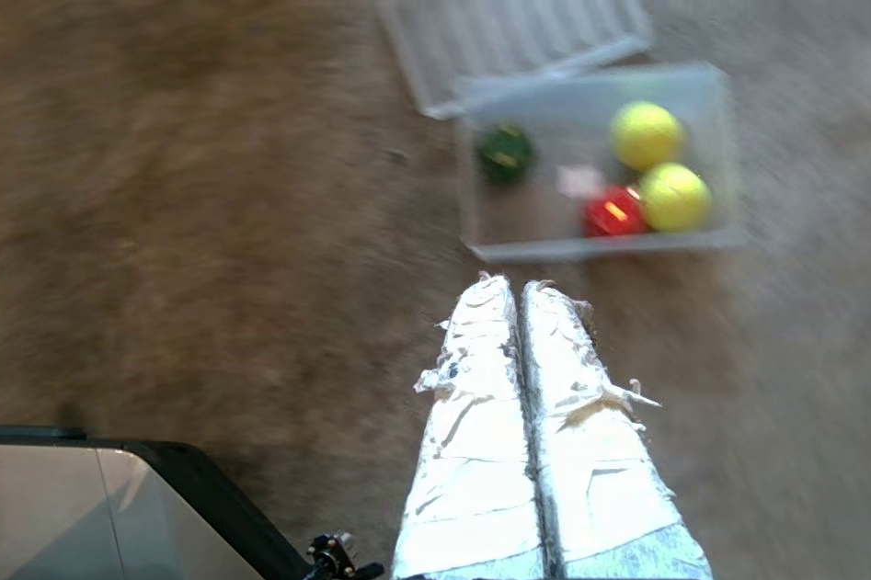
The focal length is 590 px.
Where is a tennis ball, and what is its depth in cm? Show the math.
Pixel: (644, 130)
Opposite edges: (613, 145), (679, 123)
Apparent size = √((679 - 613)² + (145 - 123)²) = 70 px
Physical size ≈ 6.7 cm
Depth = focal length · physical size / apparent size = 590 · 6.7 / 70 = 56.5 cm
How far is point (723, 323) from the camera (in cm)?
63.1
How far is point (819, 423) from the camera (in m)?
0.62
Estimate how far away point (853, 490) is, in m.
0.61
